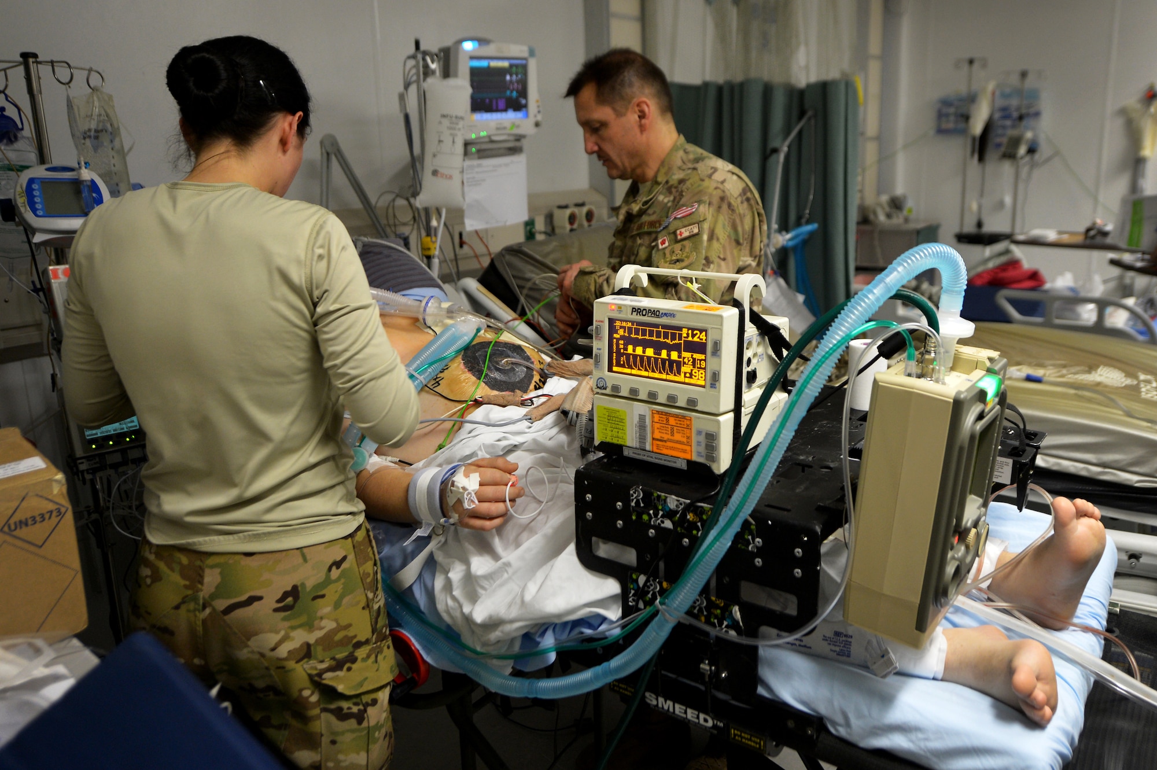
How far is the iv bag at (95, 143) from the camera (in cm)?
202.0
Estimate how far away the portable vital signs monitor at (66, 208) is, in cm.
176.5
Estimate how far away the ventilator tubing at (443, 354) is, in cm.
182.8
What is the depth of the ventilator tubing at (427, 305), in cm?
218.6
